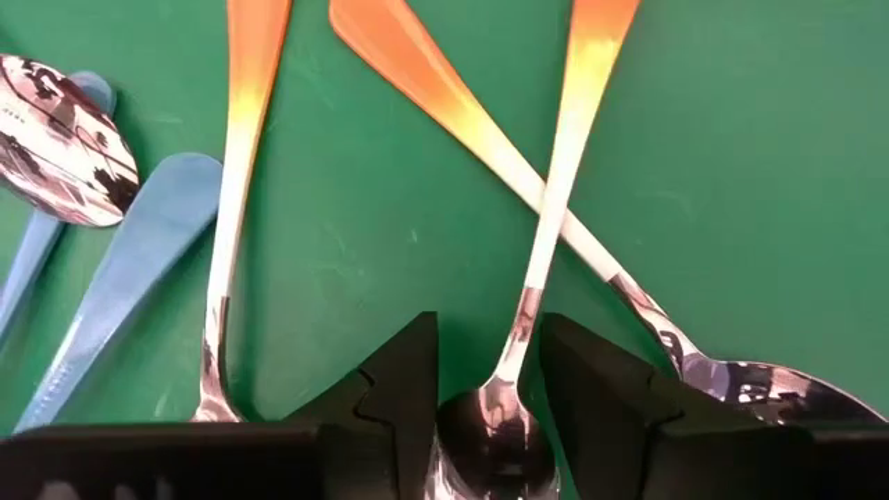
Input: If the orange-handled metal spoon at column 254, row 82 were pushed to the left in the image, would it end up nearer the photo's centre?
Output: no
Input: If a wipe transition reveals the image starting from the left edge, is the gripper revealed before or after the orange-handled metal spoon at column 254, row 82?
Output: after
